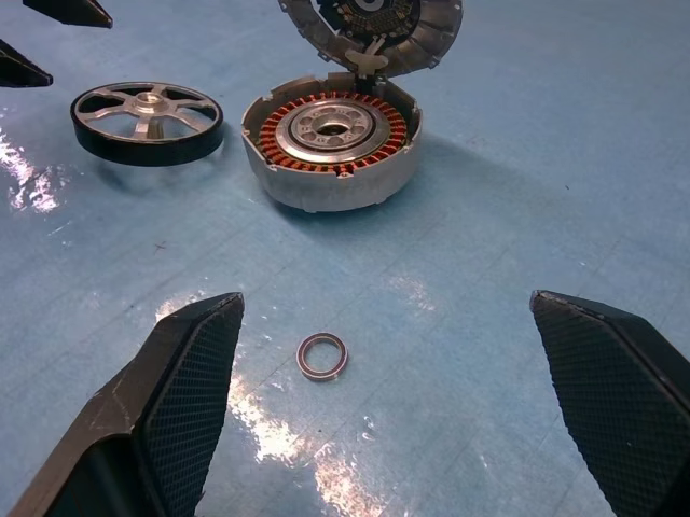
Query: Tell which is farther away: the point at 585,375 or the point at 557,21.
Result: point at 557,21
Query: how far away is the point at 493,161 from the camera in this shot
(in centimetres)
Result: 26.5
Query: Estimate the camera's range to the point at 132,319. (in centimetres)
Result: 19.9
